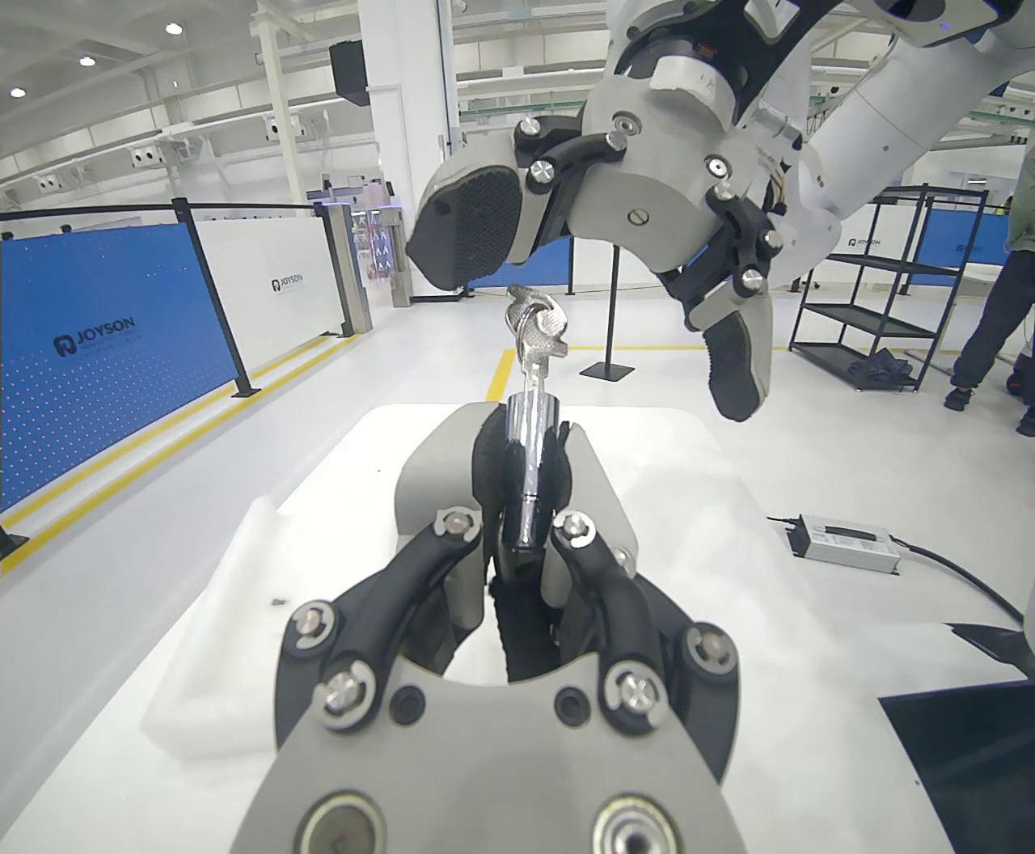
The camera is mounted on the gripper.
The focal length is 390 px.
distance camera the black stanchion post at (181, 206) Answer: 205.6 centimetres
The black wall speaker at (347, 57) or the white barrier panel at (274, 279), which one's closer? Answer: the white barrier panel
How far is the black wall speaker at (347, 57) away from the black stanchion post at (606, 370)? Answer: 437.4 centimetres
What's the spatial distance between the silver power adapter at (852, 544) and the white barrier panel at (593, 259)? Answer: 450.5 centimetres
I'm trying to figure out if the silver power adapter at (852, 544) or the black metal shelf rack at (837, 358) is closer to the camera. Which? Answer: the silver power adapter
